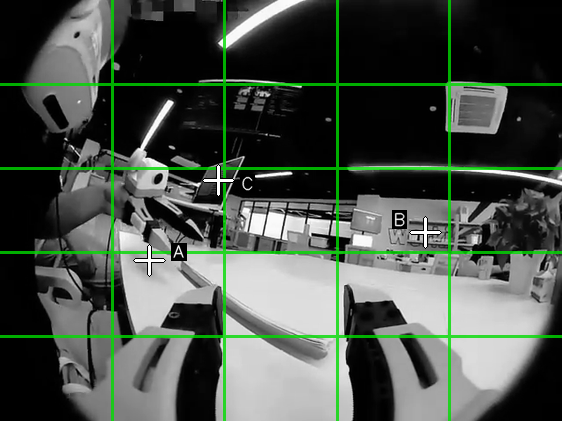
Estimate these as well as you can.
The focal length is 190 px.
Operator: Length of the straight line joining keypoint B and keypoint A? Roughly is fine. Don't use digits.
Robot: Five hundred forty-four centimetres.
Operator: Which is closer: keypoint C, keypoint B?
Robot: Keypoint C.
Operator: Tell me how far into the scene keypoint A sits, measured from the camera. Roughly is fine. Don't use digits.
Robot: Twenty-nine centimetres.
